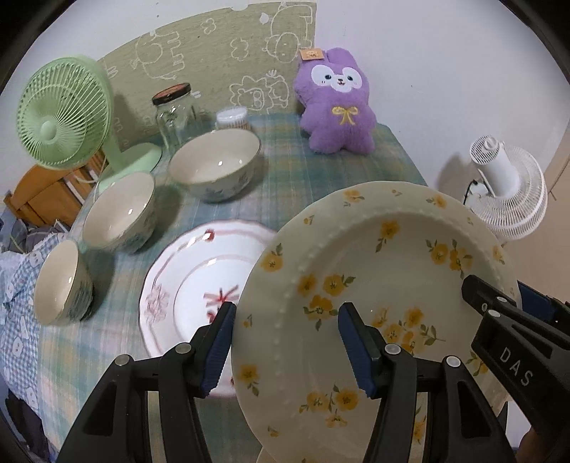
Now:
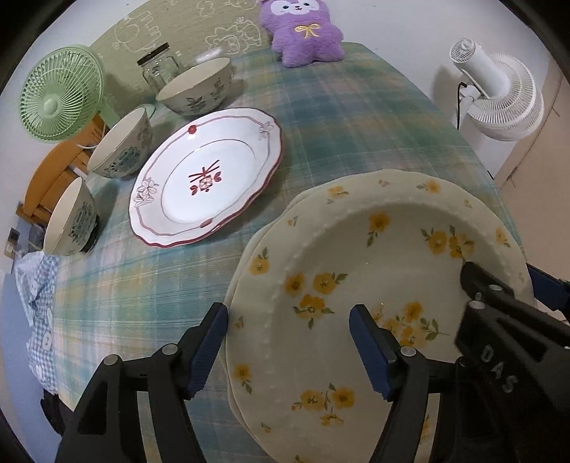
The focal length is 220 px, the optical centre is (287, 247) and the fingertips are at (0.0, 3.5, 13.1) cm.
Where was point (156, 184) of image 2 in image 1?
[167, 293]
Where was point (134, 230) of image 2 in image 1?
[146, 346]
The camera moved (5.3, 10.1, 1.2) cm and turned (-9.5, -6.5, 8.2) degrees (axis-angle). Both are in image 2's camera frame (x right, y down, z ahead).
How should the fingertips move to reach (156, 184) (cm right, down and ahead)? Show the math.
In image 1: (167, 293)
Lens distortion: too large to triangulate
Depth by eye ≈ 20.9 cm
Right of the camera ≈ -14.8 cm
Down from the camera ≈ -7.2 cm
Offset = (right, down, depth) - fingertips = (-14.8, -7.2, 20.9) - (0.0, 3.5, 13.1) = (-14.8, -10.7, 7.8) cm
Between the fingers? no
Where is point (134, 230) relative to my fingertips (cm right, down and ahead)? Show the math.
In image 1: (146, 346)
Lens distortion: too large to triangulate
Depth by eye ≈ 16.8 cm
Right of the camera ≈ -14.3 cm
Down from the camera ≈ -1.6 cm
Offset = (right, down, depth) - fingertips = (-14.3, -1.6, 16.8) - (0.0, 3.5, 13.1) = (-14.3, -5.1, 3.7) cm
Between the fingers? no
